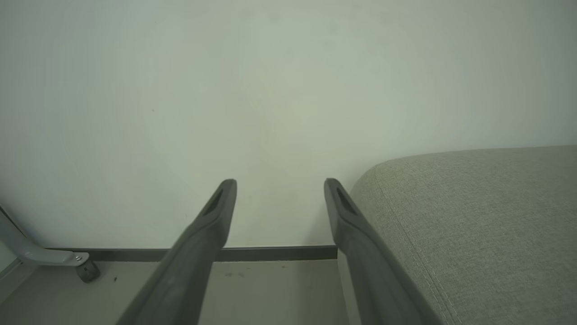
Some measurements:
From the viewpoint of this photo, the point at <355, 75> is 0.343 m away.
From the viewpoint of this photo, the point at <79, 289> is 0.556 m away.
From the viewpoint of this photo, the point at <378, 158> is 0.417 m away.
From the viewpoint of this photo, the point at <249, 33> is 0.322 m away.
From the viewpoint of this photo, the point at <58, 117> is 0.409 m away.
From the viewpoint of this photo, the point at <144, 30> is 0.327 m away.
